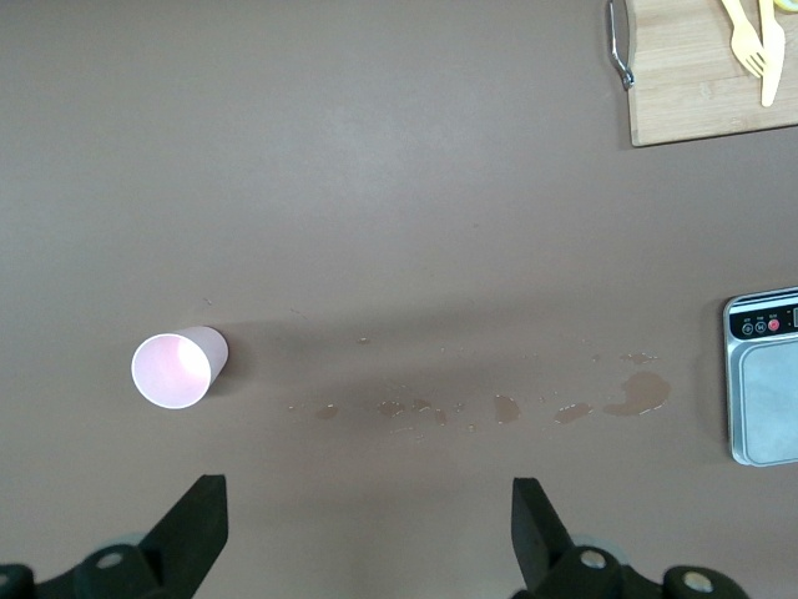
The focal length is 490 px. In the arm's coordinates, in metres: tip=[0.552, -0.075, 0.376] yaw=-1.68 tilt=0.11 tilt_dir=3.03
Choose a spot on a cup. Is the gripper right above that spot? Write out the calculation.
Cup: pixel (176, 367)
Going straight down, the gripper lands at: (393, 292)
Error right in the picture ≈ -0.240 m
Error up in the picture ≈ -0.074 m
Picture right, in the arm's axes = (cos(yaw), sin(yaw)) = (cos(-1.68), sin(-1.68)) = (-0.109, -0.994)
Picture up, in the arm's axes = (-sin(yaw), cos(yaw)) = (0.994, -0.109)
Move = error right × picture right + error up × picture up = -0.240 × (-0.109, -0.994) + (-0.074) × (0.994, -0.109) = (-0.047, 0.247) m
New position = tip + move = (0.552, -0.075) + (-0.047, 0.247) = (0.505, 0.172) m
Length of the move = √((-0.047)² + 0.247²) = 0.251 m
Lined up (within 0.02 m)? 0.251 ≥ 0.02, so no
